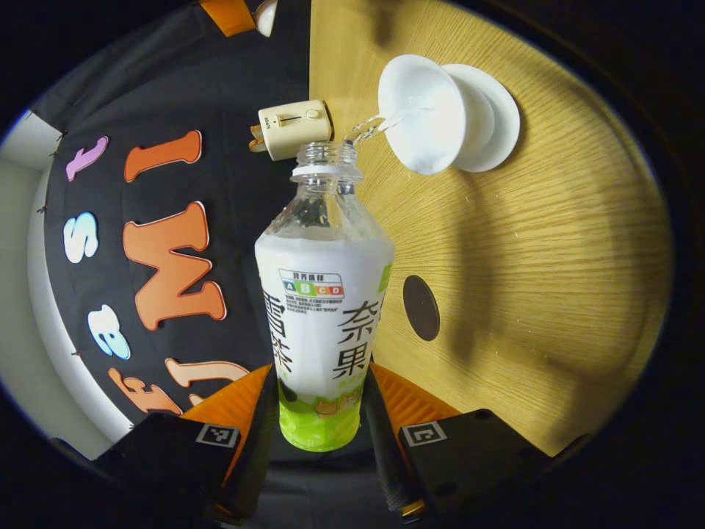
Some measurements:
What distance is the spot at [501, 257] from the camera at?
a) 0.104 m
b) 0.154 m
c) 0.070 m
b)
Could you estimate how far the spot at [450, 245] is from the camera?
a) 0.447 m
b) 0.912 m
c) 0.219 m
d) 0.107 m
c)
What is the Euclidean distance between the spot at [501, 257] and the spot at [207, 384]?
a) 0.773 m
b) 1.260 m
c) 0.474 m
a)
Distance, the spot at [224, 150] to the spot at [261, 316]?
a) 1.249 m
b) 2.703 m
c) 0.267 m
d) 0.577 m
d)
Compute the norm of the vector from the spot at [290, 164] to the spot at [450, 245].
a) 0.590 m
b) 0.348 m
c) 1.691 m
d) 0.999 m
a)
